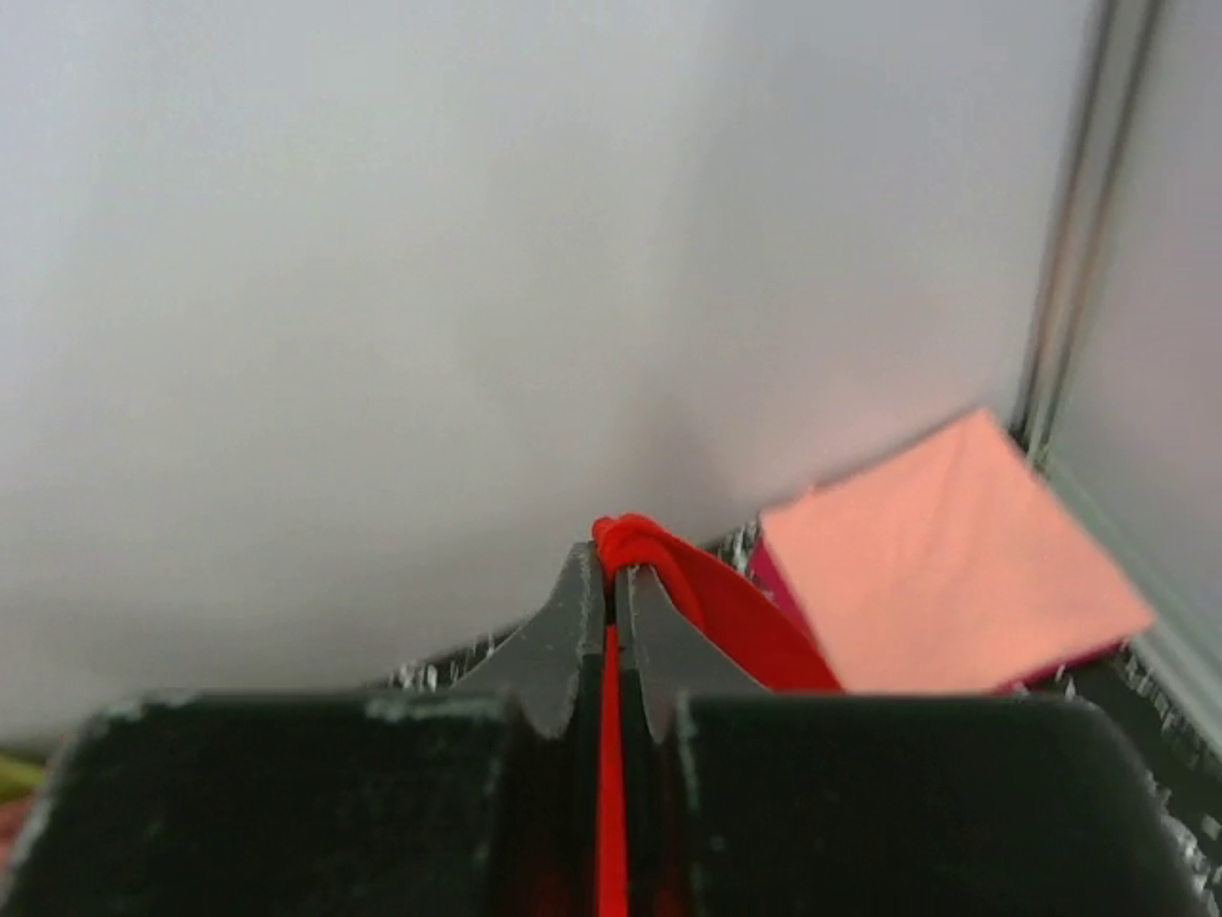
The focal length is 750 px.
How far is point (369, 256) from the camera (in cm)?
41.2
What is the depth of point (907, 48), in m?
0.408
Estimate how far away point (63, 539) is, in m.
0.500
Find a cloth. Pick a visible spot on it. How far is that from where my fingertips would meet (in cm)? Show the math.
Where the fingertips would meet: pixel (609, 564), depth ~ 14.9 cm
Cloth: pixel (940, 574), depth ~ 61.4 cm
Forward = object depth - fingertip depth = 61.4 - 14.9 = 46.5 cm
Right of the fingertips ~ 26.7 cm
Down from the fingertips ~ 6.9 cm
Distance = sqrt(forward**2 + right**2 + down**2) = sqrt(46.5**2 + 26.7**2 + 6.9**2) = 54.1 cm
